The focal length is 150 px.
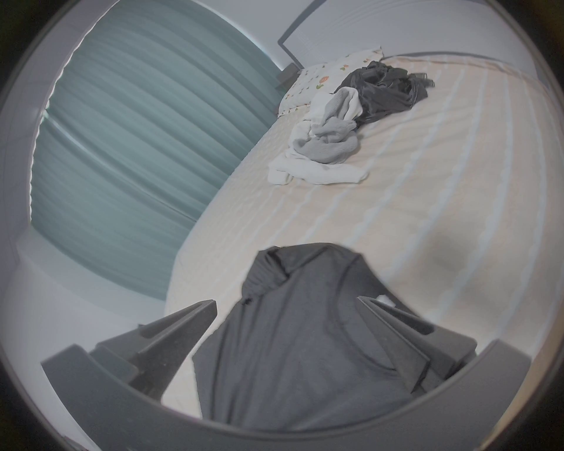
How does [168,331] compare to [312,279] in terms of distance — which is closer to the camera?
[168,331]

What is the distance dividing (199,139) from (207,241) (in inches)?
40.14

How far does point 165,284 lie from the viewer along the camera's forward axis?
1765mm

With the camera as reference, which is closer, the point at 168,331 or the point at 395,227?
the point at 168,331

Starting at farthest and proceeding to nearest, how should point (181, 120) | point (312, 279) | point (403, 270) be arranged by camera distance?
point (181, 120), point (312, 279), point (403, 270)

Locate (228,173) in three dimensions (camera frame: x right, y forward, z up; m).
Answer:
(-0.529, 1.419, 0.520)

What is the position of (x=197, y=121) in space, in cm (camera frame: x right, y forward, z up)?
(-74.0, 107.2, 90.9)

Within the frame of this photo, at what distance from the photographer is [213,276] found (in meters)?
0.501

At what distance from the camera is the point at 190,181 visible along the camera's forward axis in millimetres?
1315

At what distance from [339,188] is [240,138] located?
135.7cm

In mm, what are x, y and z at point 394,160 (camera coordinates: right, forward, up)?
(208, 226, 120)

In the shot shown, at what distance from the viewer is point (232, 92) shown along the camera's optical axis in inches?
41.32

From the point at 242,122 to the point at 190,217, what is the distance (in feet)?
3.579

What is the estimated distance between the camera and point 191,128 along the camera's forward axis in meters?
1.081

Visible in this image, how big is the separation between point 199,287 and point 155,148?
52.05 inches

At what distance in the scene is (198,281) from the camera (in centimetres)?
58.7

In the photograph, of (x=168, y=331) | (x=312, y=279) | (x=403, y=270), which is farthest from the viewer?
(x=312, y=279)

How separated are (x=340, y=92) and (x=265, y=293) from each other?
46.9cm

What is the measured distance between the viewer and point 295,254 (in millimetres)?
279

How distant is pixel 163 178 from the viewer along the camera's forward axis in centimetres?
119.1

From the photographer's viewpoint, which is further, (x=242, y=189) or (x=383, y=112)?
(x=242, y=189)

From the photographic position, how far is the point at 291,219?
1.157 feet

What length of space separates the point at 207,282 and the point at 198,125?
4.332 feet
